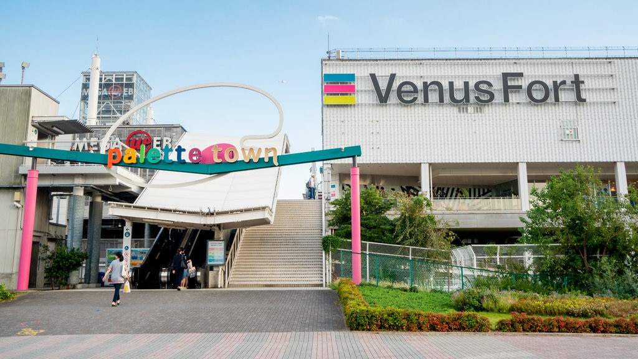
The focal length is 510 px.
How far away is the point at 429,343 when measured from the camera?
10.4 metres

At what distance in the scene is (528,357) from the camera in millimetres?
9227

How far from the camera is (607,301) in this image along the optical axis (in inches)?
569

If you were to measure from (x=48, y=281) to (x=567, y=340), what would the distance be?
76.5ft

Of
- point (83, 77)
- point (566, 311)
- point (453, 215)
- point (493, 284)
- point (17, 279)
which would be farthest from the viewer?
point (83, 77)

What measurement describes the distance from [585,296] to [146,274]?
61.7 ft

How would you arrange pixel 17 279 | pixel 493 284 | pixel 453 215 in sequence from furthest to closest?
pixel 453 215 > pixel 17 279 > pixel 493 284

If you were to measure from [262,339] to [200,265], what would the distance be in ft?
56.5

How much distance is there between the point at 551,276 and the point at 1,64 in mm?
28039

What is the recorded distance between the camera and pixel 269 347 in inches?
394

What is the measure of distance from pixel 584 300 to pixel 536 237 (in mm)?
4870

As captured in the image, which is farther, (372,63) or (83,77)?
(83,77)

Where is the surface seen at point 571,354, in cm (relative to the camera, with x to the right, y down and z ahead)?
(476, 331, 954)

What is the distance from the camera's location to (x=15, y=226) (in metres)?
23.9

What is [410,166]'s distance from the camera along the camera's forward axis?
37.0m

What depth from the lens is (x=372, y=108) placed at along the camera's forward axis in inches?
1417

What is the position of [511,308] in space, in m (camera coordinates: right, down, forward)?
(5.49, 3.69, 14.45)

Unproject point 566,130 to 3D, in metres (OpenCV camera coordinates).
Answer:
(17.44, -3.45, 35.69)

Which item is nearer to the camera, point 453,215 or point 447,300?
point 447,300

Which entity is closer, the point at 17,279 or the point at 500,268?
the point at 500,268

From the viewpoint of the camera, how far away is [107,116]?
69.8 metres

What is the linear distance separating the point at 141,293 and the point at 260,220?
21.7ft

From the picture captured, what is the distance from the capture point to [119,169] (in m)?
25.0
